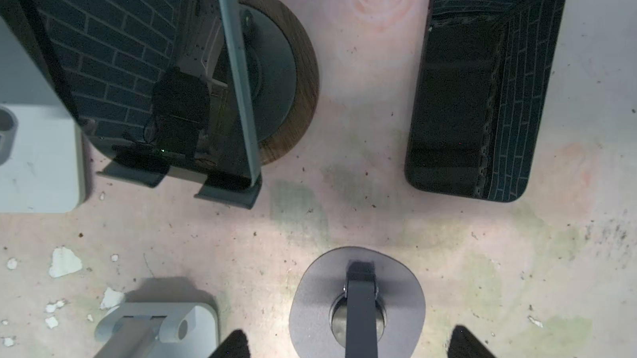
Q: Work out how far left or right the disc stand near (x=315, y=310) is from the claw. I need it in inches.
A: 0.7 inches left
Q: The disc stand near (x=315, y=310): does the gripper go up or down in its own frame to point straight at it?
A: down
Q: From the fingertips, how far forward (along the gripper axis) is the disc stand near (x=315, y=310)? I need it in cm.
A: 5.7 centimeters
